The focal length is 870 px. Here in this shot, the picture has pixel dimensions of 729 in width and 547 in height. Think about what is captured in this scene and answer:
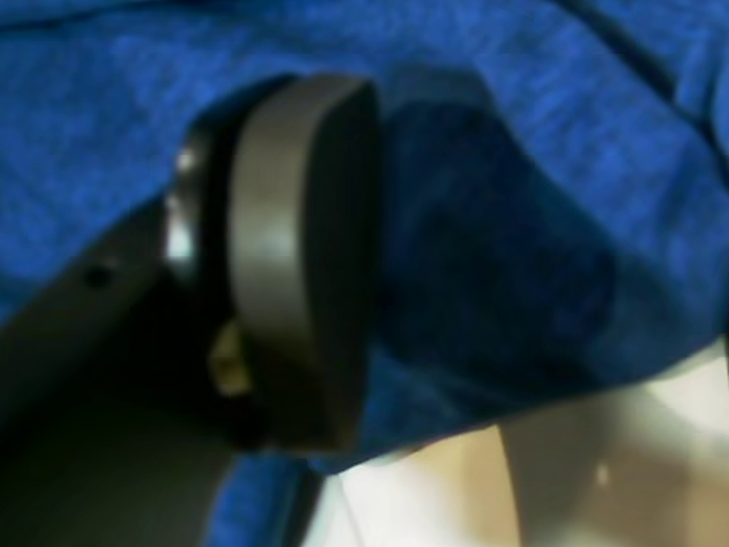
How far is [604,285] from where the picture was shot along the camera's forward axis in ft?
0.344

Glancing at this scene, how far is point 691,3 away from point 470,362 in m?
0.054

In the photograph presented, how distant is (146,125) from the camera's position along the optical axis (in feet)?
0.485

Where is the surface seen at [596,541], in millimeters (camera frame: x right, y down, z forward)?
(36, 42, 134)

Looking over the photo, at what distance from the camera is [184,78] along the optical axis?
0.464 ft

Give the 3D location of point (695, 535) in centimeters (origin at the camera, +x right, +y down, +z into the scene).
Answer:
(4.8, 3.9, 12.3)

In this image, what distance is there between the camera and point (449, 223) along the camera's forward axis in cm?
11.6

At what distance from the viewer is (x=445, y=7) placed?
112mm

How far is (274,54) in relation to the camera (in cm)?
13.1

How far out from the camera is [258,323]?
0.090 metres

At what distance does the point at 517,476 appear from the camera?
5.49 inches

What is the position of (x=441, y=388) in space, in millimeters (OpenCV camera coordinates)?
(11, 16, 120)

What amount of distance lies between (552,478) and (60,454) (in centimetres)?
8.3

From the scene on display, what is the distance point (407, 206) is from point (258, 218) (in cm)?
3.6

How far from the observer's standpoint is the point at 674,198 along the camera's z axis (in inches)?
3.60

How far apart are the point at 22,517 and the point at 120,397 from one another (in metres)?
0.013
